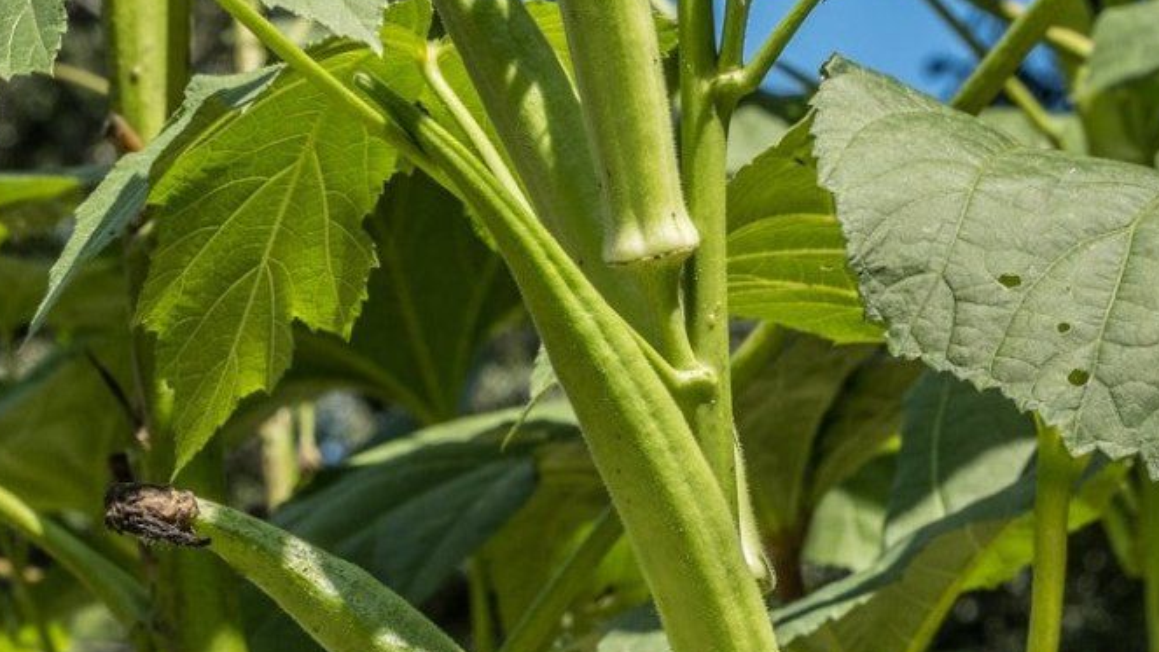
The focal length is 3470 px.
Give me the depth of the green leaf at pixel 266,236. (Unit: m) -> 0.816 meters.
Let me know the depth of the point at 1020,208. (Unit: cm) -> 73.3 centimeters.
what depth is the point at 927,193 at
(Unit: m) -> 0.723 meters.
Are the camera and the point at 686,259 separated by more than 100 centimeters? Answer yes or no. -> No.
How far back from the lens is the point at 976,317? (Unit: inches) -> 28.2 inches.
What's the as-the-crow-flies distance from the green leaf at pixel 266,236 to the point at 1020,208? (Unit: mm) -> 186 millimeters.
